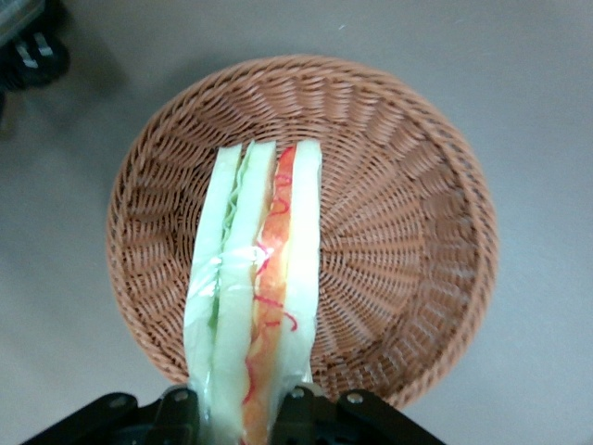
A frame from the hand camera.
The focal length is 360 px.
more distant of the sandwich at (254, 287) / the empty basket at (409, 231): the empty basket
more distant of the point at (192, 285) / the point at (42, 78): the point at (42, 78)
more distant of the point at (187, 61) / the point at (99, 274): the point at (99, 274)
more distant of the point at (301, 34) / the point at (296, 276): the point at (301, 34)
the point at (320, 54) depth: 28.9 cm
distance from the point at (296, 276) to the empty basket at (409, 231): 19.5 cm
